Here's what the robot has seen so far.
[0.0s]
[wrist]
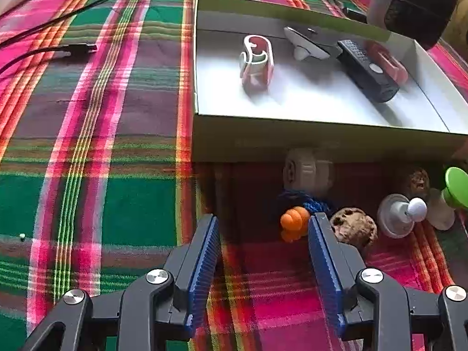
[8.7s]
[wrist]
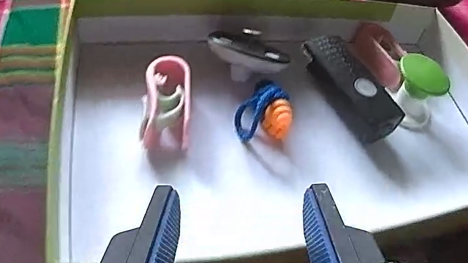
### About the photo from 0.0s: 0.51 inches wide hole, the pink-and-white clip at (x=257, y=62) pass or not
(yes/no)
No

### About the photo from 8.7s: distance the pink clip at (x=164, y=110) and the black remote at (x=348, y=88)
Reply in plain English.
I get 3.7 inches.

